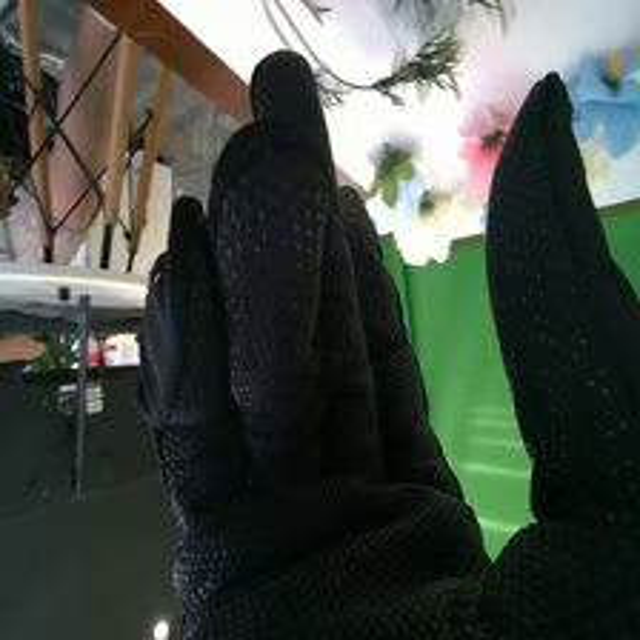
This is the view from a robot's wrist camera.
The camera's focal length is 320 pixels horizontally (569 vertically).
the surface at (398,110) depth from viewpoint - 22.3 cm
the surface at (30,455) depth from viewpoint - 62.9 cm
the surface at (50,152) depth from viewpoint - 85.8 cm
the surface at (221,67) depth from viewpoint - 18.9 cm
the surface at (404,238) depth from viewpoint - 32.7 cm
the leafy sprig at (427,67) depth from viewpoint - 18.3 cm
